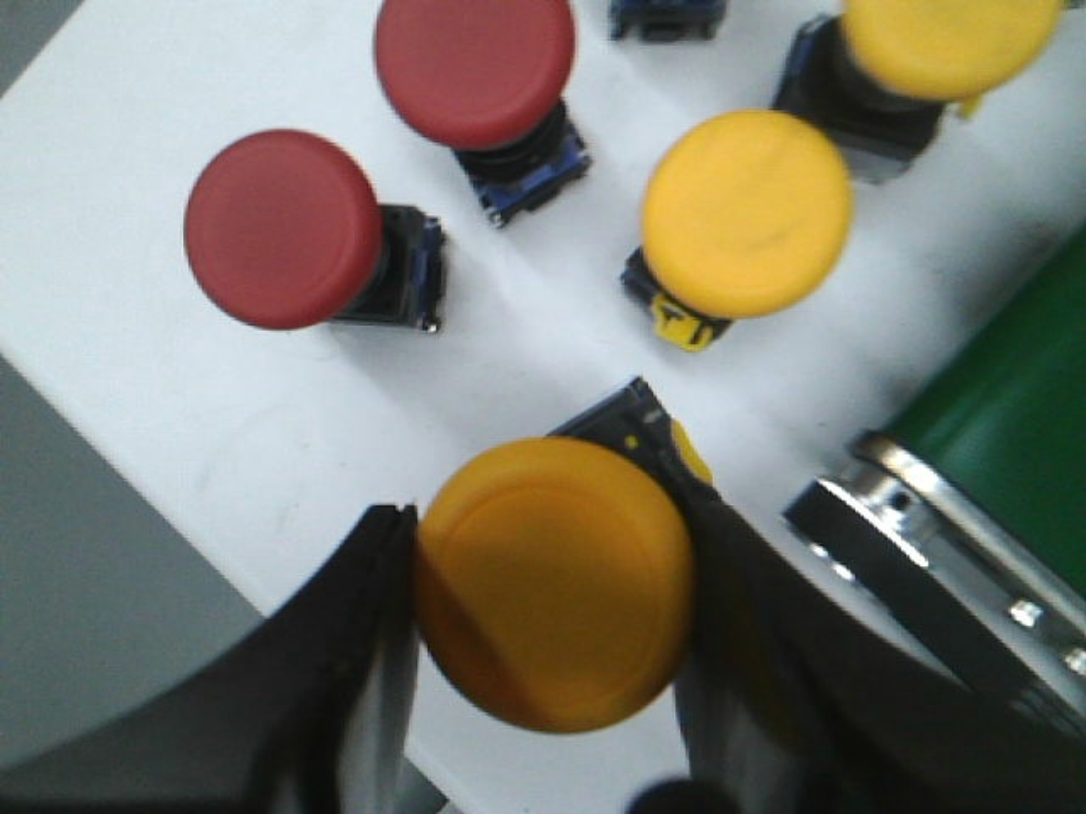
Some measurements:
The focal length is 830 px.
In this image, is the yellow button near x=555, y=558 narrower than 0.017 m? Answer yes or no. -> no
The yellow button near x=555, y=558 is how far from the red button near x=284, y=212? -> 0.09 m
How wide does the red button near x=284, y=212 measure? -> 0.04 m
Estimate the camera's range to the yellow button near x=555, y=558. -> 0.10 m
